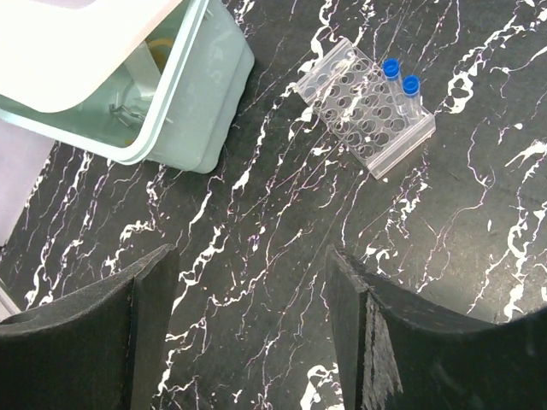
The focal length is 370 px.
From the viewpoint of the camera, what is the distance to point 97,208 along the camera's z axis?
21.86 inches

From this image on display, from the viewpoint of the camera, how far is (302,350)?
1.254 ft

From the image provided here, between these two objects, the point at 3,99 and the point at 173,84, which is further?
the point at 3,99

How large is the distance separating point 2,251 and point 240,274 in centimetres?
48.7

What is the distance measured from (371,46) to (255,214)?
231mm

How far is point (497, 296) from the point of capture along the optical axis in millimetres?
320

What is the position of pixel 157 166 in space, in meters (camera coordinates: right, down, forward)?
(-0.163, -0.055, 0.520)

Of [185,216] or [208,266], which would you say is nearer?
[208,266]

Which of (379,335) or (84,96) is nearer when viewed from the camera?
(379,335)

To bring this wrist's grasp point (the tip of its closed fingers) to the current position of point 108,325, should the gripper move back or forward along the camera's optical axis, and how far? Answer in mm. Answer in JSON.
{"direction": "back", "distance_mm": 67}

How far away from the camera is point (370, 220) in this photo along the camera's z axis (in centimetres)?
37.9

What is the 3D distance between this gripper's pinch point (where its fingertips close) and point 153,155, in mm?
253

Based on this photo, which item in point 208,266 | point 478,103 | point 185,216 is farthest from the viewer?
point 185,216

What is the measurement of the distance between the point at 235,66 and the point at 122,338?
386mm

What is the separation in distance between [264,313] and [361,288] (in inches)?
13.02

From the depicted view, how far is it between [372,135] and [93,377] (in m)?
0.352

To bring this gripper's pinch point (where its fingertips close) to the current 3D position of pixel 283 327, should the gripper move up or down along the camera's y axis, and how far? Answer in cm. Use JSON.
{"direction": "down", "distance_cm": 11.3}

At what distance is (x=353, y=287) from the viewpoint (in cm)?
9.9

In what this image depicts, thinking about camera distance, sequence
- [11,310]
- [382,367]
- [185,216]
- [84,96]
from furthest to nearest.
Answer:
[11,310], [185,216], [84,96], [382,367]

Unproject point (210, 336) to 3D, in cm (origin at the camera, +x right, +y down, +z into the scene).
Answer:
(-7.4, 15.5, 43.1)

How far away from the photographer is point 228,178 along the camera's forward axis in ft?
1.520

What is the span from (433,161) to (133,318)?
13.29 inches

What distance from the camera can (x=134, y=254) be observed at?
0.506 m

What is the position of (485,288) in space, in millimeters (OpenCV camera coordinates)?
(187, 73, 325)

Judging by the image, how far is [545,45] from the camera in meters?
0.343

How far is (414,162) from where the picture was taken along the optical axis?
1.221 ft

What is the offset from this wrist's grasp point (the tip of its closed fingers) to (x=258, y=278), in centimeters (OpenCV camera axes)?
(-0.7, 6.5, 27.1)
